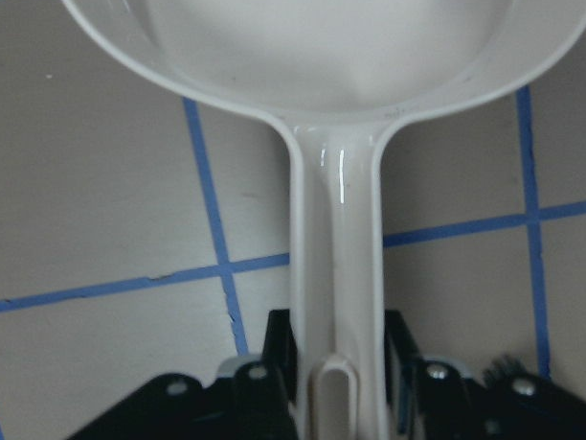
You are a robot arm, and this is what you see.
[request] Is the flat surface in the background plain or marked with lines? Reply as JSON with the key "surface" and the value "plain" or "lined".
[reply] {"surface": "lined"}
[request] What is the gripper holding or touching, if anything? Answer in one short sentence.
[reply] It is holding a white utensil by its handle.
[request] How far off is the point at [48, 230] from whoever took this picture?
[reply] 35.5 cm.
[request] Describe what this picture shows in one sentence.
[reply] A black gripper holds a glossy white utensil with a wide rounded end above a pale surface marked with a grid of blue lines.
[request] Measured from the camera, is the point at [170, 420] farther than the point at [437, 41]? Answer yes or no.
[reply] No.
[request] Could you estimate how far the handle at pixel [335, 275] is from the camera?
[reply] 15.5 cm.
